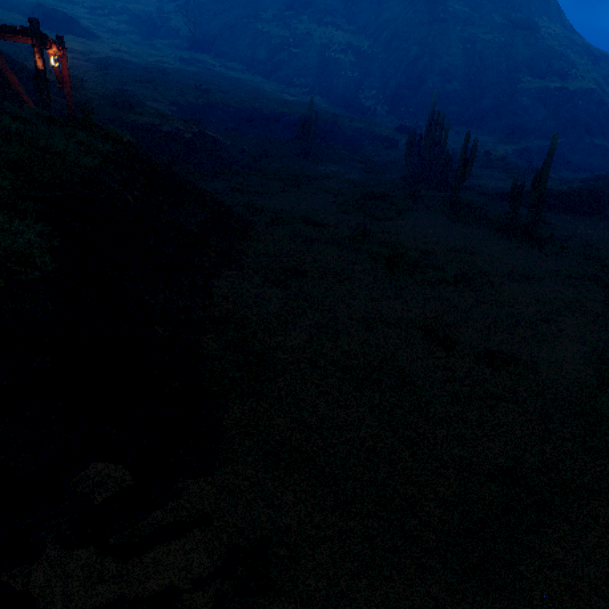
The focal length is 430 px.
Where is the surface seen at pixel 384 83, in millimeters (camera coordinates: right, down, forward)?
(11321, -30927, 59015)

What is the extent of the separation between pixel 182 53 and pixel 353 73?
22.9 metres

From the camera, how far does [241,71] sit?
62404 millimetres

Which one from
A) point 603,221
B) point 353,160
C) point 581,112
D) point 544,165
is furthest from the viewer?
point 581,112

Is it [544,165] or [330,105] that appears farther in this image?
[330,105]

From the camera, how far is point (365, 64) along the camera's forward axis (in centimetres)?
6183

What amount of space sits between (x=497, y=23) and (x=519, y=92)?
19128 mm

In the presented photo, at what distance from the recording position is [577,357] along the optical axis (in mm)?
7712

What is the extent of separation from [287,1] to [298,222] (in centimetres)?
7544

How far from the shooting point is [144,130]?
869 inches

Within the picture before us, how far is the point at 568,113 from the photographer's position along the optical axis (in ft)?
161

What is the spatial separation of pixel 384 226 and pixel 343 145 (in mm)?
26129

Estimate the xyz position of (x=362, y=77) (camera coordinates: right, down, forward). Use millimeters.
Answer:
(8281, -32032, 60017)

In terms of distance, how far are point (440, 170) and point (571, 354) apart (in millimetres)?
20571

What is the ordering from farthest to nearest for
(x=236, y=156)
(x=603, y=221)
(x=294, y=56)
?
1. (x=294, y=56)
2. (x=236, y=156)
3. (x=603, y=221)

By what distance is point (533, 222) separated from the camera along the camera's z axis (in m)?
16.8

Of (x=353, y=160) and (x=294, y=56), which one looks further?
(x=294, y=56)

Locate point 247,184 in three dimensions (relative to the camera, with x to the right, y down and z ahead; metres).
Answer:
(-2.70, -5.92, 21.32)

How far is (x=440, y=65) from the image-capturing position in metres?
57.4

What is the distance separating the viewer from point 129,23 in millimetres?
68399

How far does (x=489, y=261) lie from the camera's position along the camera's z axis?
13.1 metres

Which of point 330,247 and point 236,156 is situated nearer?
point 330,247

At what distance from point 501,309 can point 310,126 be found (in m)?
26.8
